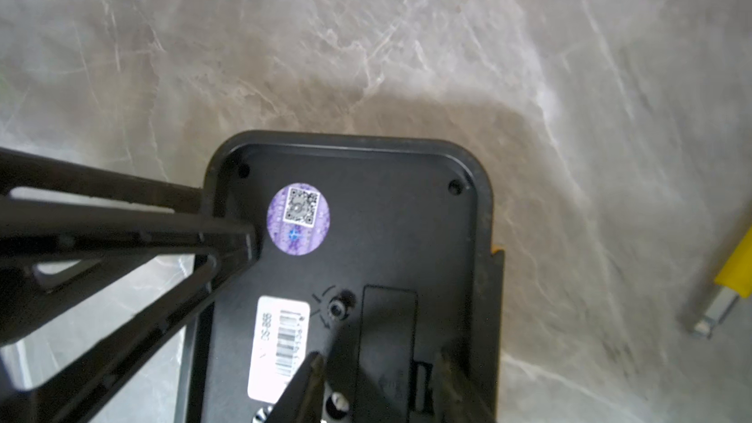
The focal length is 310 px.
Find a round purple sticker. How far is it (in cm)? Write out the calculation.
Location: (298, 214)
Edge pixels: (267, 219), (329, 219)
Apparent size = 329 - 267 = 62 px
Physical size ≈ 2.3 cm
Distance = focal length * physical size / apparent size = 310 * 2.3 / 62 = 11.5 cm
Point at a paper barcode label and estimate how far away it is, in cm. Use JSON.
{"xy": [283, 314], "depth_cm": 10.5}
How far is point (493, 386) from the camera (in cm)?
8.6
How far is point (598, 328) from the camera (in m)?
0.121
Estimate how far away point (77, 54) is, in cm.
17.4
